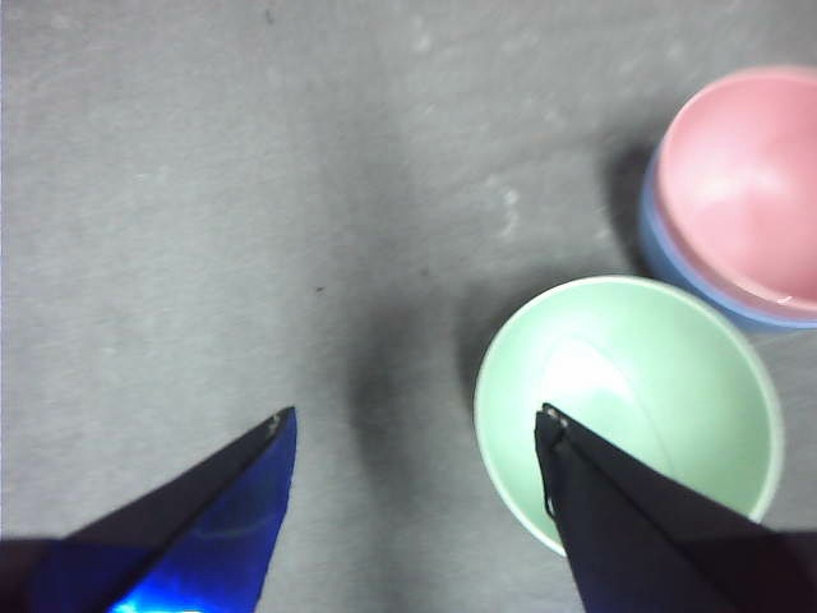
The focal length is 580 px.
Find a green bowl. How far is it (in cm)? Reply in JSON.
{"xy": [626, 351], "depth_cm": 35.4}
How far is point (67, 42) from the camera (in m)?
0.50
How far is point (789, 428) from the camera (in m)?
0.36
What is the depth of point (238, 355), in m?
0.39
